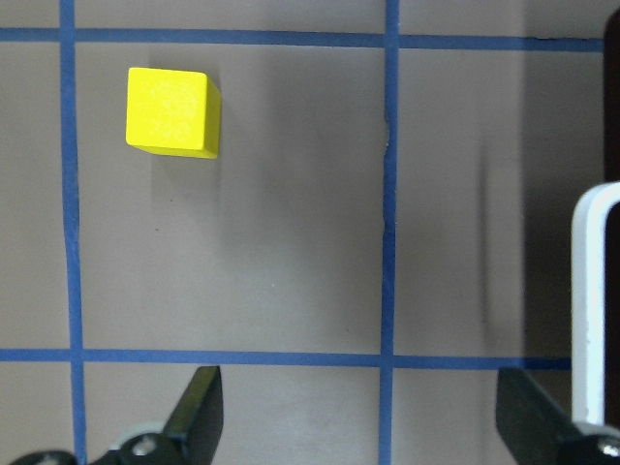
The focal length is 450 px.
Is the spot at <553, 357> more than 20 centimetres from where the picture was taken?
yes

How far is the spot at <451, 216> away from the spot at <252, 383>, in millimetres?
About 199 millimetres, straight-line.

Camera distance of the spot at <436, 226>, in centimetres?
It's about 34.3 centimetres away.

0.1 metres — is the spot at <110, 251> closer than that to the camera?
no

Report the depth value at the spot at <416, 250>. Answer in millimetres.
Maybe 343 millimetres.

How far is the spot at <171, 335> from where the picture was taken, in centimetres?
34.3 centimetres or so.

